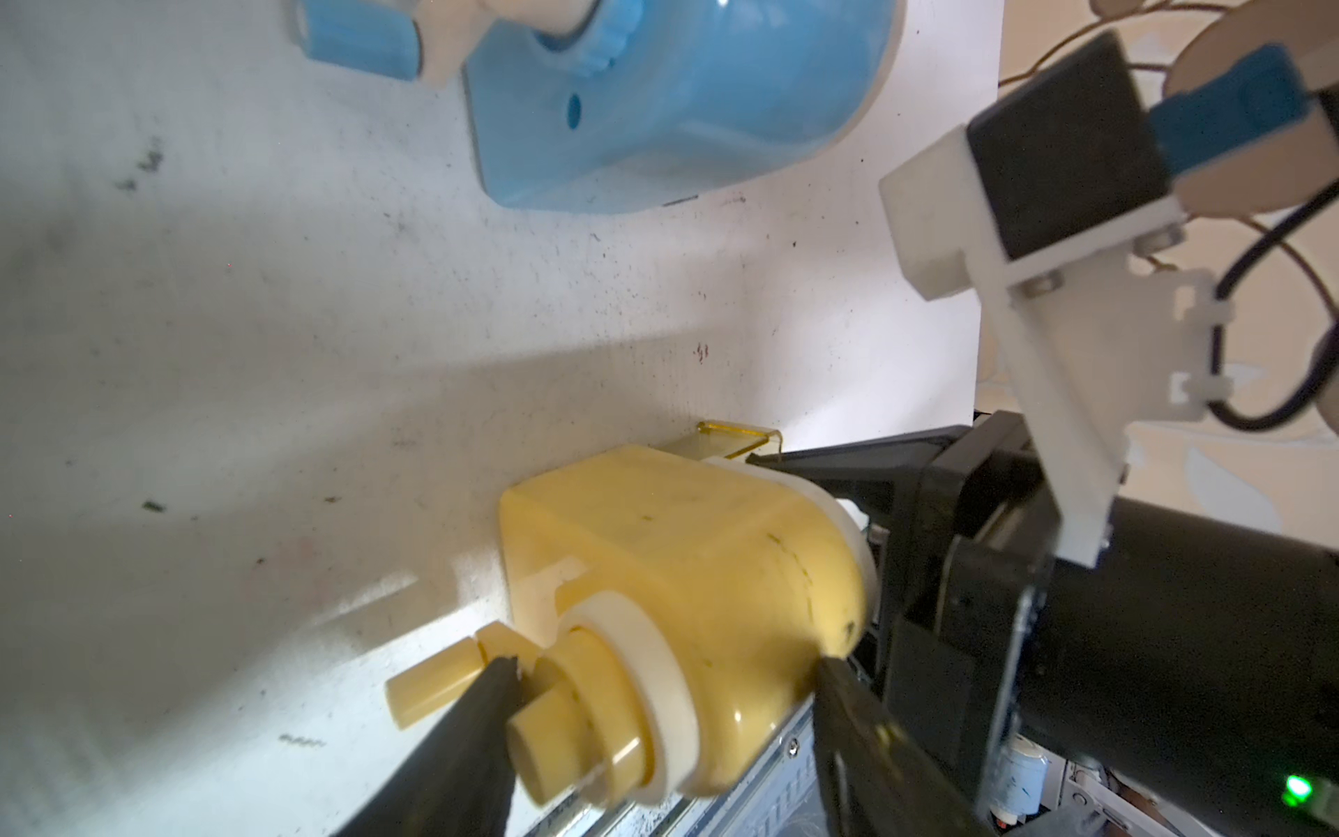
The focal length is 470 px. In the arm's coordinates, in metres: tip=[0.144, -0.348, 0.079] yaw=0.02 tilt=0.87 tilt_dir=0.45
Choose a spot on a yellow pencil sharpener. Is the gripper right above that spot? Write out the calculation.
Yellow pencil sharpener: pixel (694, 549)
Where the gripper would land: (667, 682)
Gap right in the image ≈ 0.007 m
Gap up in the image ≈ 0.024 m
Image right, in the arm's axes = (cos(yaw), sin(yaw)) = (cos(0.02), sin(0.02)) = (1.000, 0.020)
Image up, in the arm's axes = (-sin(yaw), cos(yaw)) = (-0.020, 1.000)
Move = gap right * image right + gap up * image up = 0.007 * (1.000, 0.020) + 0.024 * (-0.020, 1.000) = (0.007, 0.024) m
New position = tip + move = (0.144, -0.348) + (0.007, 0.024) = (0.151, -0.324) m
Length of the move = sqrt(0.007^2 + 0.024^2) = 0.025 m
Lined up (within 0.02 m)? 0.025 >= 0.02, so no
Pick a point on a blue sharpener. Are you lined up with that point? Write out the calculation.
Blue sharpener: pixel (674, 100)
Where the gripper would land: (667, 682)
Gap right in the image ≈ -0.006 m
Gap up in the image ≈ 0.098 m
Image right, in the arm's axes = (cos(yaw), sin(yaw)) = (cos(0.02), sin(0.02)) = (1.000, 0.020)
Image up, in the arm's axes = (-sin(yaw), cos(yaw)) = (-0.020, 1.000)
Move = gap right * image right + gap up * image up = -0.006 * (1.000, 0.020) + 0.098 * (-0.020, 1.000) = (-0.008, 0.098) m
New position = tip + move = (0.144, -0.348) + (-0.008, 0.098) = (0.136, -0.250) m
Length of the move = sqrt((-0.008)^2 + 0.098^2) = 0.098 m
Lined up (within 0.02 m)? 0.098 >= 0.02, so no
